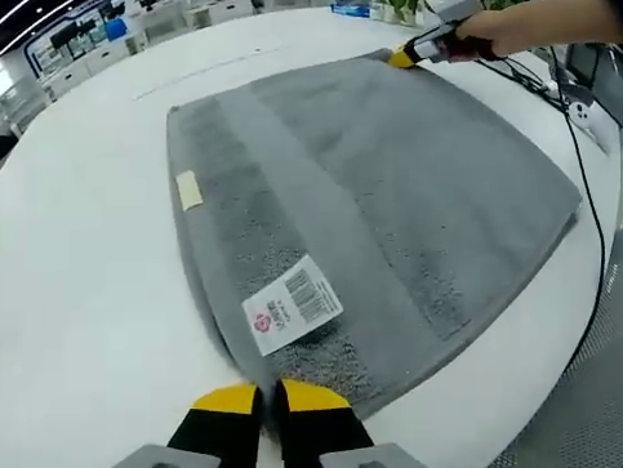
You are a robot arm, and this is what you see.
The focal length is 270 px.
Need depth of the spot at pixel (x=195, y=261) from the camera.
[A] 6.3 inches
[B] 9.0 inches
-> A
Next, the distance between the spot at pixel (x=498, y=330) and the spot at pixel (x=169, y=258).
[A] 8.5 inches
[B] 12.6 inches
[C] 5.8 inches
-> A
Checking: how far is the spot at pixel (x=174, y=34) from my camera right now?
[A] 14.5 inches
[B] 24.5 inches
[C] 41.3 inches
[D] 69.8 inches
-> D
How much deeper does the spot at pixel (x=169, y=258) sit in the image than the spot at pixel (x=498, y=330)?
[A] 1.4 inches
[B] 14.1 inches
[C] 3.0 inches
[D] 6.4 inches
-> A
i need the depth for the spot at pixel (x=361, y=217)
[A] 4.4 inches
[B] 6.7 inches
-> B
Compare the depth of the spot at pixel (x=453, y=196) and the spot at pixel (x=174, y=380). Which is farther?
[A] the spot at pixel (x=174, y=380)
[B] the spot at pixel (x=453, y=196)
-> B
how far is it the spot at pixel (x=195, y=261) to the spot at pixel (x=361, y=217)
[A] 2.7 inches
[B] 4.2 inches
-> B
